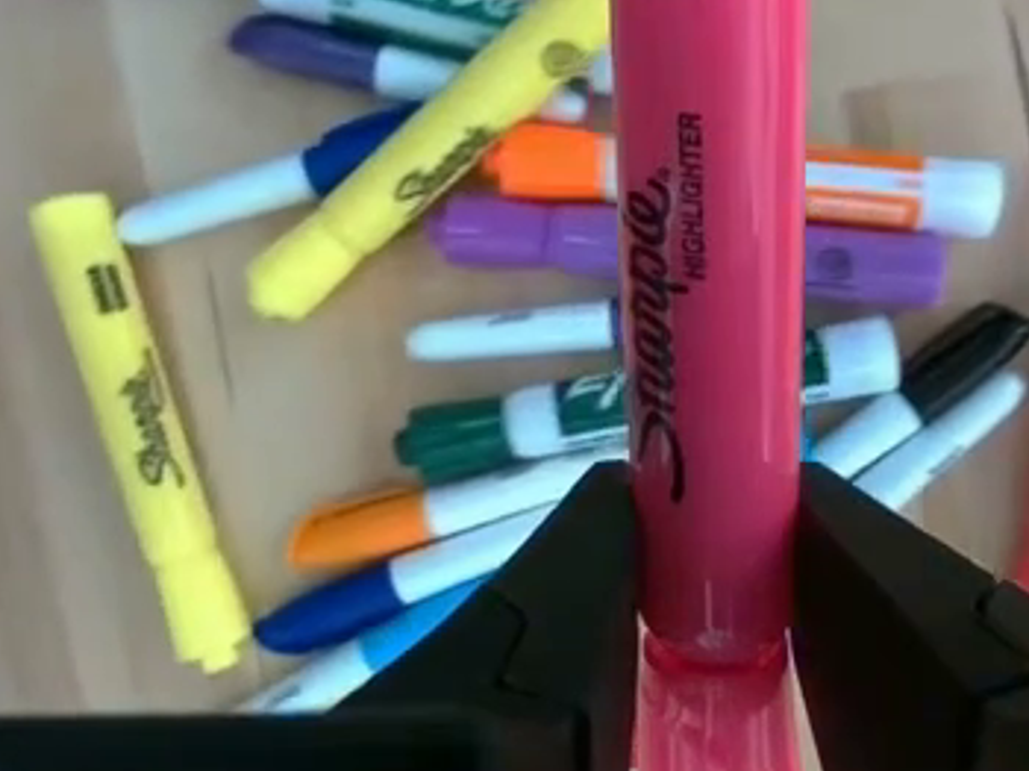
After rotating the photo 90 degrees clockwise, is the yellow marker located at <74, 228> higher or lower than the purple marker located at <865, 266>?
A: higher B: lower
A
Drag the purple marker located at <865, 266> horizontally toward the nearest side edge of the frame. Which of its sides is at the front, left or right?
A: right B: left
A
